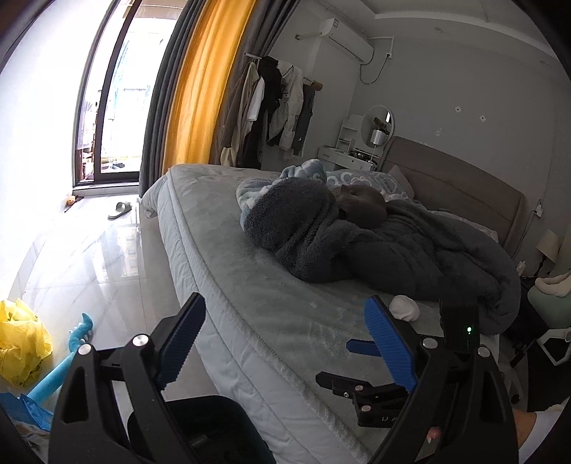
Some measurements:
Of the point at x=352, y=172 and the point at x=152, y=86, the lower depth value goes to the point at x=352, y=172.
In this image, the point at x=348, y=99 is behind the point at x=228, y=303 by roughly 2.002 m.
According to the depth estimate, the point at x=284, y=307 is 0.335 m from the camera.
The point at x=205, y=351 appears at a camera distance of 0.384 m.
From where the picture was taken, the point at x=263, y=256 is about 0.469 m away.
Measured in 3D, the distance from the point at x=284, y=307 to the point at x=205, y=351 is 0.208 m.
